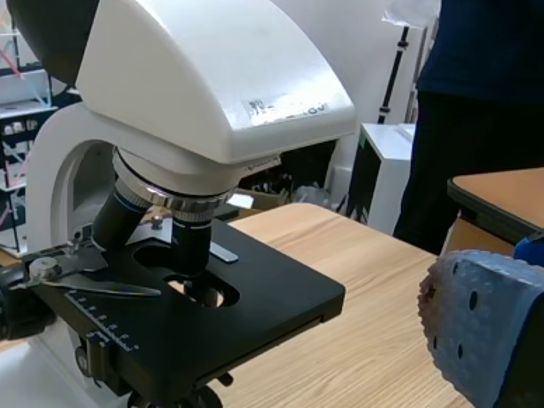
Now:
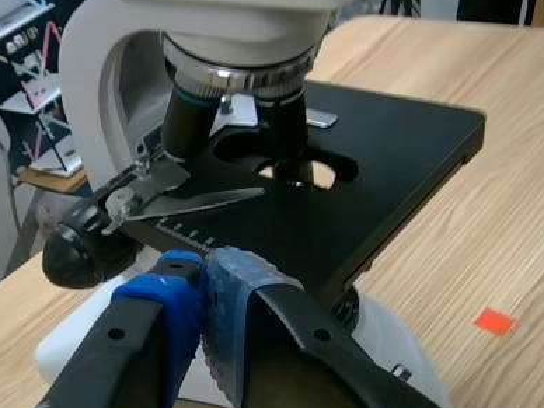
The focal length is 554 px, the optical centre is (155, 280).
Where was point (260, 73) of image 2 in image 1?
[177, 198]
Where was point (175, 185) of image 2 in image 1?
[93, 269]
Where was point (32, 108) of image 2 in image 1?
[7, 187]
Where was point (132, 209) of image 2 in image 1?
[50, 275]
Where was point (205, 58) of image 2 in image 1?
[141, 175]
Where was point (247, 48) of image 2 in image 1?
[171, 176]
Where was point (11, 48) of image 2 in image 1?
[8, 131]
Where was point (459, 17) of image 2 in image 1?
[394, 234]
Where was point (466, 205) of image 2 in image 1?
[344, 376]
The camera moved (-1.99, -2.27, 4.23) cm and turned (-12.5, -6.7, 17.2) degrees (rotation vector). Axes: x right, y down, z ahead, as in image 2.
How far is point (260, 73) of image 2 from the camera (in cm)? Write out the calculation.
Match in image 1: (177, 198)
Lens distortion: small
Corrected for the turn = (177, 198) rotated by (12.5, 6.7, -17.2) degrees = (199, 55)
Parallax in x = 199 - 260 = -61 px
Pixels from centre = 199 - 155 = 44 px
Depth = (focal length * move right - pixels from centre * move ahead) / parallax = (554 * (-1.99) - 44 * 4.23) / (-61) = (-1102.46 - 186.12) / (-61) = -1288.58 / (-61) = 21.1 cm
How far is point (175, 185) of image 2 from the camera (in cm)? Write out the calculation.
Match in image 1: (93, 269)
Lens distortion: small
Corrected for the turn = (93, 269) rotated by (12.5, 6.7, -17.2) degrees = (138, 157)
Parallax in x = 138 - 175 = -37 px
Pixels from centre = 138 - 155 = -17 px
Depth = (focal length * move right - pixels from centre * move ahead) / parallax = (554 * (-1.99) - (-17) * 4.23) / (-37) = (-1102.46 - (-71.91)) / (-37) = -1030.55 / (-37) = 27.9 cm
